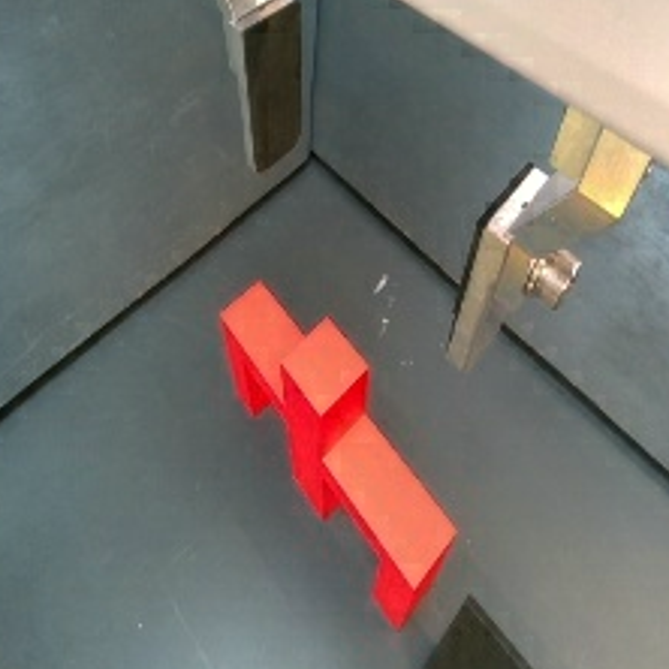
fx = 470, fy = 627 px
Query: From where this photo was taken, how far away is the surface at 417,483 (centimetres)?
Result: 23.2 centimetres
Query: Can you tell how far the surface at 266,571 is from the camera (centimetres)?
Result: 27.8 centimetres
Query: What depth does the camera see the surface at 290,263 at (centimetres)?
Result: 38.7 centimetres
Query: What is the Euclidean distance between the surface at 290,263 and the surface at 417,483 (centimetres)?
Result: 19.8 centimetres
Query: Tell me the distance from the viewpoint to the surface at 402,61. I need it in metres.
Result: 0.348 metres
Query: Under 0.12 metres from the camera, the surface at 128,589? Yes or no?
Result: No
